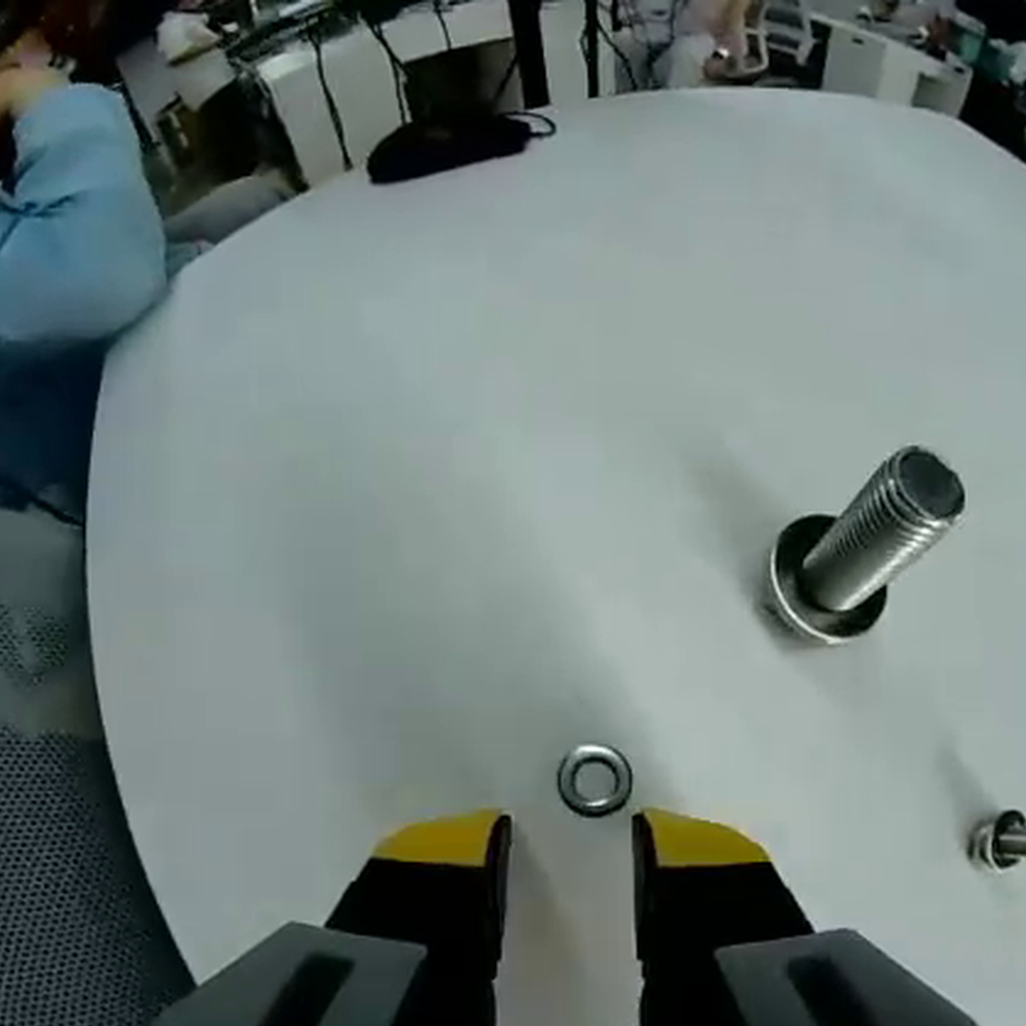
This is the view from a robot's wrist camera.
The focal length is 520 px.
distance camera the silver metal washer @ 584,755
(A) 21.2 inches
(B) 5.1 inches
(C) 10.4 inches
(B)

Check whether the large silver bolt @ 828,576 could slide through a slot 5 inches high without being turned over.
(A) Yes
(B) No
(A)

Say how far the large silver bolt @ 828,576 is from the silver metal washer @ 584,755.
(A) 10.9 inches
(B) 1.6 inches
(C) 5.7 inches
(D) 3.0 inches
(D)

